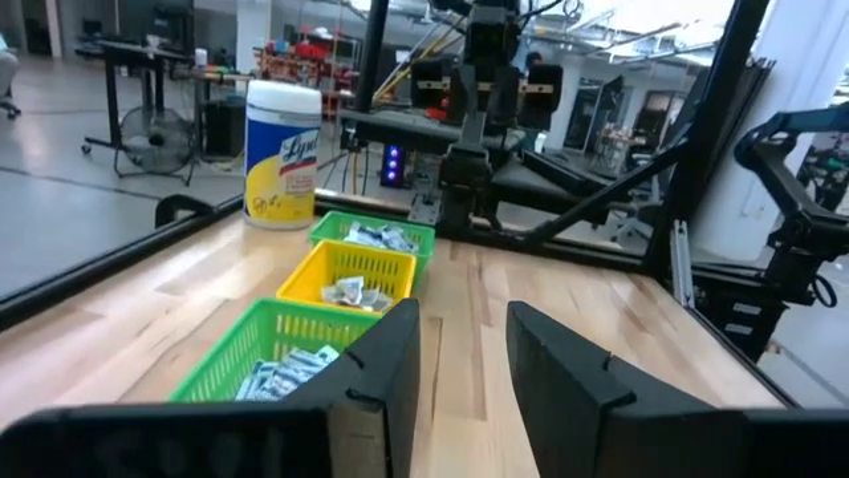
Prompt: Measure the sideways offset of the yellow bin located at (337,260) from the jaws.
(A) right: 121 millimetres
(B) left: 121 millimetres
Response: B

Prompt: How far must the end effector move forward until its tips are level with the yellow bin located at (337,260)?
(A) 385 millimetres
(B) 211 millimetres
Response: A

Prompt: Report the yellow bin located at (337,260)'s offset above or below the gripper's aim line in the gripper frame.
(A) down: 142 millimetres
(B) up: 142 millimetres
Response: A

